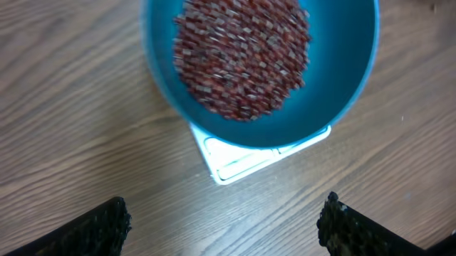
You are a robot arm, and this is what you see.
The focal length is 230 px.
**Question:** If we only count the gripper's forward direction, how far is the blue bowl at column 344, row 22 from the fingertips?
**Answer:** Around 5.6 in forward.

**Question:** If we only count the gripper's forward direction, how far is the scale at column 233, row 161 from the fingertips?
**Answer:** Around 5.8 in forward.

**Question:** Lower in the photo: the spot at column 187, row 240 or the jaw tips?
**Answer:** The spot at column 187, row 240 is lower in the photo.

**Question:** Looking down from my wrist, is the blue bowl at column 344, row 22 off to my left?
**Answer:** nope

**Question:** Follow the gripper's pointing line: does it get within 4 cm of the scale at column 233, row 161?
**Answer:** nope

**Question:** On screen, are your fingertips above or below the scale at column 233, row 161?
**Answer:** In the picture, the fingertips are below the scale at column 233, row 161.

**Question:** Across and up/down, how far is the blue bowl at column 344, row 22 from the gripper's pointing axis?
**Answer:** You'd move 3.8 in right and 2.7 in up.

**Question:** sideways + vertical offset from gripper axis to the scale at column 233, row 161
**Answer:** You'd move 0.2 in right and 2.9 in down.

